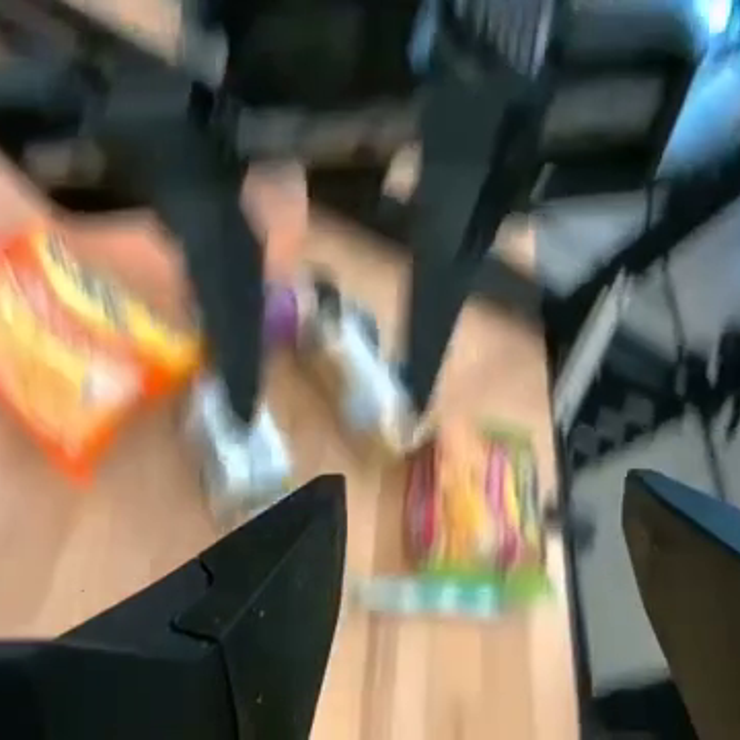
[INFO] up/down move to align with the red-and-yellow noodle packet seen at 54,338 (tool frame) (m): 0.048 down
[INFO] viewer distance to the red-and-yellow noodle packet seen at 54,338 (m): 0.361
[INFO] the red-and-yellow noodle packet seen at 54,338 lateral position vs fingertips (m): 0.209 left
